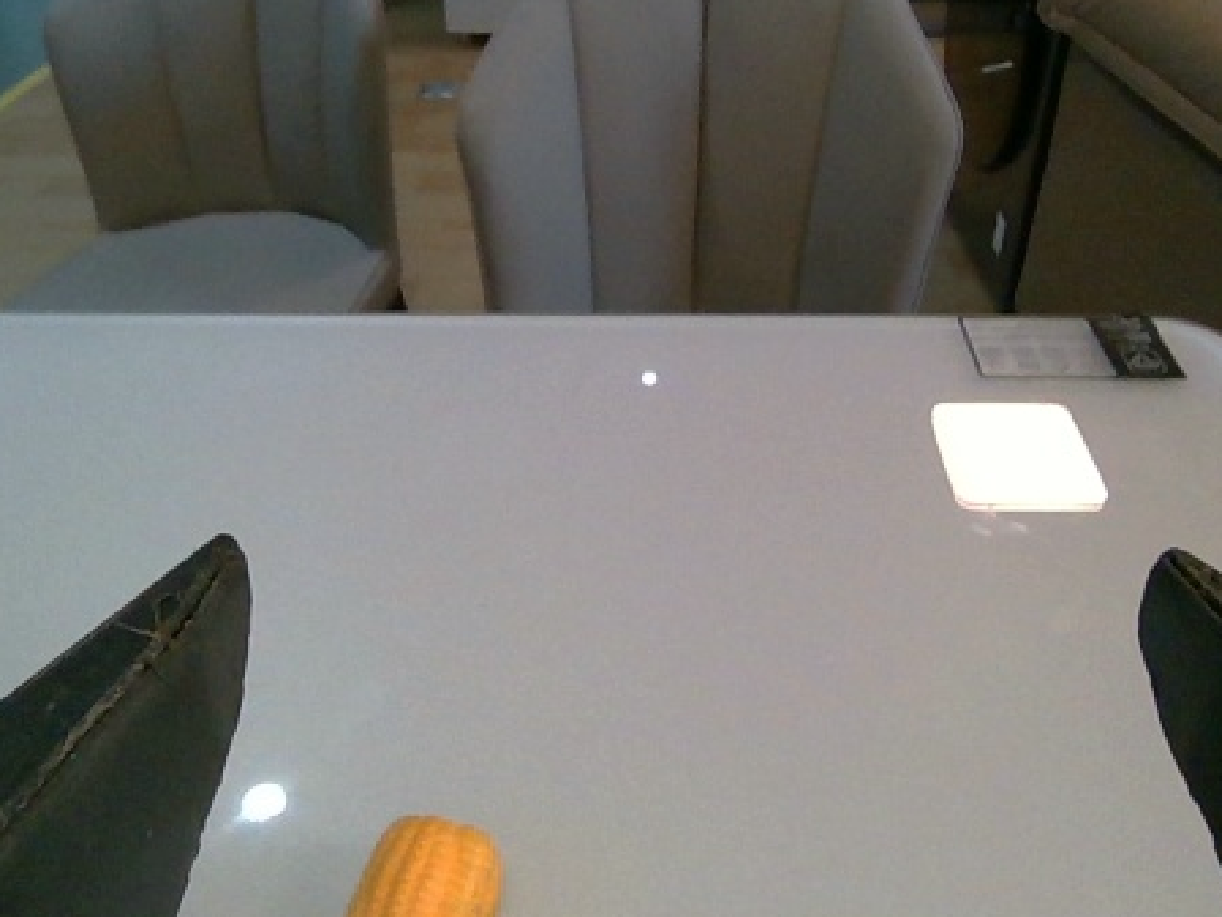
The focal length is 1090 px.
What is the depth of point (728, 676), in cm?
53.3
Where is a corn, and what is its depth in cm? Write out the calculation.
Position in the image: (417, 907)
Opposite edges: (352, 897), (499, 897)
Apparent size = 499 − 352 = 147 px
True size ≈ 5.2 cm
Depth = focal length × true size ÷ apparent size = 1090 × 5.2 ÷ 147 = 38.6 cm
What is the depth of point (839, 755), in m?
0.494
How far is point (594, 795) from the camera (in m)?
0.472
